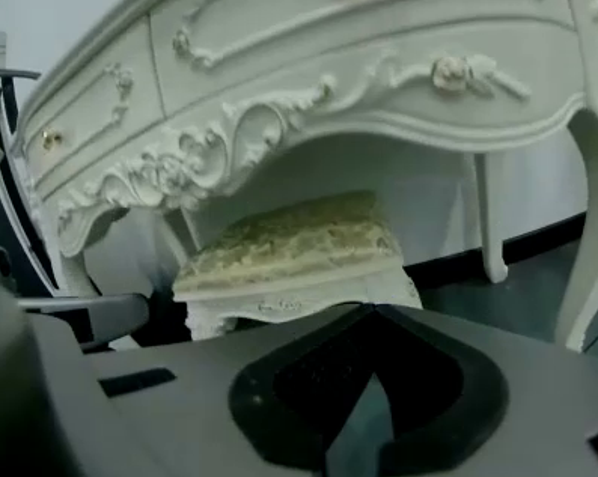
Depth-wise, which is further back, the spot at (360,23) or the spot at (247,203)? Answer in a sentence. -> Measured from the camera, the farther of the spot at (360,23) and the spot at (247,203) is the spot at (247,203).
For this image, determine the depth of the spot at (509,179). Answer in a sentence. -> The camera sees the spot at (509,179) at a depth of 43.8 centimetres.
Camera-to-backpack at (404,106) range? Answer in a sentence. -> No backpack in view, so I can't say.
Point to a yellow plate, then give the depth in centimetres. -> I can't find the yellow plate in this picture.
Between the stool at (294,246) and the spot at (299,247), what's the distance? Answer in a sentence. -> The 3D distance between the stool at (294,246) and the spot at (299,247) comes to 0.8 centimetres.
